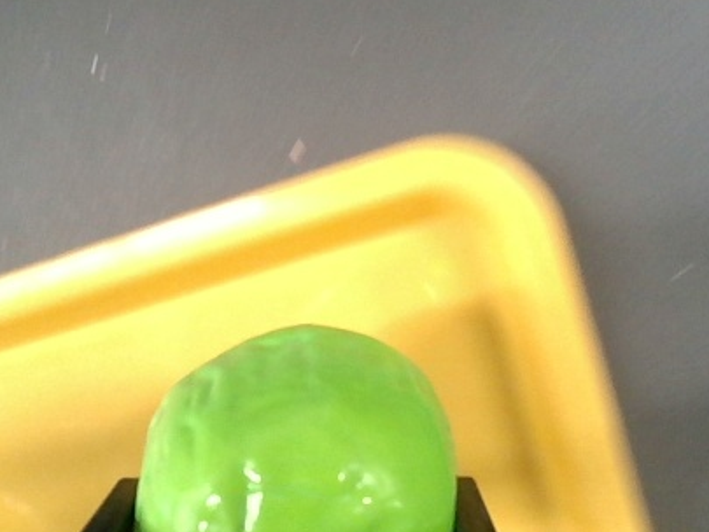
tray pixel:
x=200, y=247
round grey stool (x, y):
Round grey stool not found
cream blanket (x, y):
Not in frame
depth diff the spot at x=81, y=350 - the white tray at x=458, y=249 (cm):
Not in frame
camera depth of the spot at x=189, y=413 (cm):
13
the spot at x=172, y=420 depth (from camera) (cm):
13
